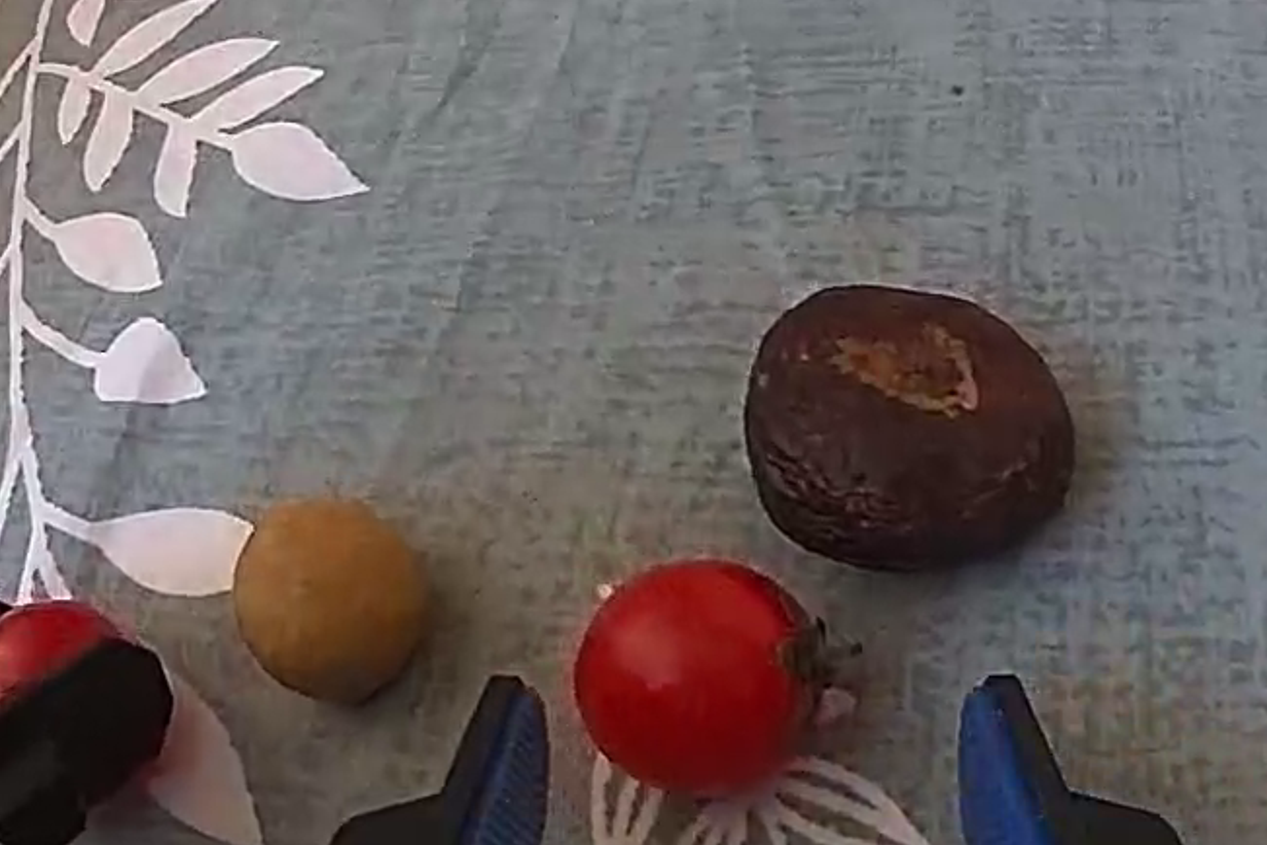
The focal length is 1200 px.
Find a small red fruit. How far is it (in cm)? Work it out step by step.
Location: (695, 668)
Opposite edges: (575, 678), (826, 678)
Span in the image = 826 - 575 = 251 px
Actual span ≈ 2.8 cm
Distance from the camera = focal length * actual span / span in the image = 1200 * 2.8 / 251 = 13.4 cm
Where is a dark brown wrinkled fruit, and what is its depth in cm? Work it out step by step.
Location: (911, 431)
Opposite edges: (746, 428), (1073, 428)
Span in the image = 1073 - 746 = 327 px
Actual span ≈ 4.0 cm
Distance from the camera = focal length * actual span / span in the image = 1200 * 4.0 / 327 = 14.7 cm
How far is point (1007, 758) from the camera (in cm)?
10.5
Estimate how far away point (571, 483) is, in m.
0.168
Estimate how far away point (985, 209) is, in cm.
18.3
